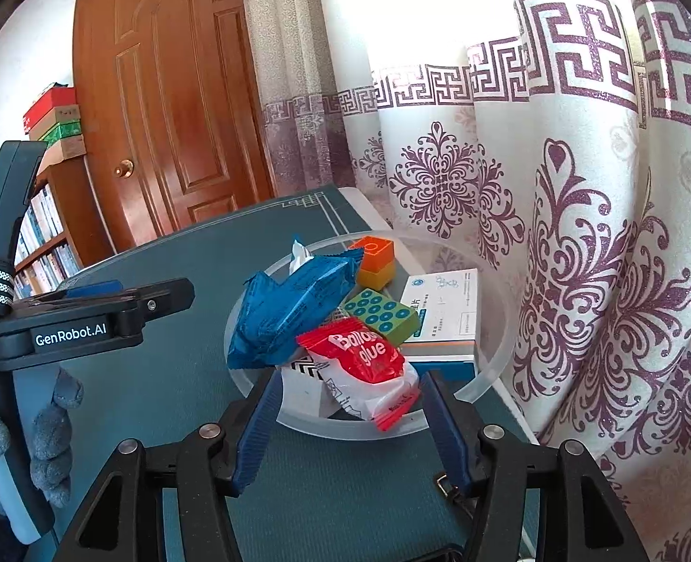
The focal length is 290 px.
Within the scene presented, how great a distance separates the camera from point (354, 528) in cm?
11.3

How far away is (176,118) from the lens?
0.807 metres

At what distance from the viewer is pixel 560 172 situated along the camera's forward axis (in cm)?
9.1

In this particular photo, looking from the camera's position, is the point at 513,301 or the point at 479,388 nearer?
the point at 479,388

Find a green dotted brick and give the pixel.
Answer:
(380, 314)

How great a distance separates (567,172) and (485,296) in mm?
130

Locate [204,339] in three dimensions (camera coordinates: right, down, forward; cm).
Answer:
(-13.8, 5.6, 26.0)

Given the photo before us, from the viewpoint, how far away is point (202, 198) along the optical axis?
38.54 inches

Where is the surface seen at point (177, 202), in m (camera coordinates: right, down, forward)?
(-0.634, -0.303, 0.956)

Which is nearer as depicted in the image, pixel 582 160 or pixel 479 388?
pixel 582 160

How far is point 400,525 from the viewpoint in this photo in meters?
0.111

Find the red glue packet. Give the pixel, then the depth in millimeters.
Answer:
(364, 355), 149 millimeters

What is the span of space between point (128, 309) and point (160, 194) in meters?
1.079

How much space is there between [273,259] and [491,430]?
0.337 meters

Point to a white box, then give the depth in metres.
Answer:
(445, 302), 0.206 metres

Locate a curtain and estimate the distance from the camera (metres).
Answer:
(588, 259), 0.091 metres

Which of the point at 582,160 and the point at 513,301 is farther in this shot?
the point at 513,301

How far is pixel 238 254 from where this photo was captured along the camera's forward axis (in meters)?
0.402

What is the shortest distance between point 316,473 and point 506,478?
127mm

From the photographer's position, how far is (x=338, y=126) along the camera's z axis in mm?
577

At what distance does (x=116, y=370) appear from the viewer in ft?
0.775
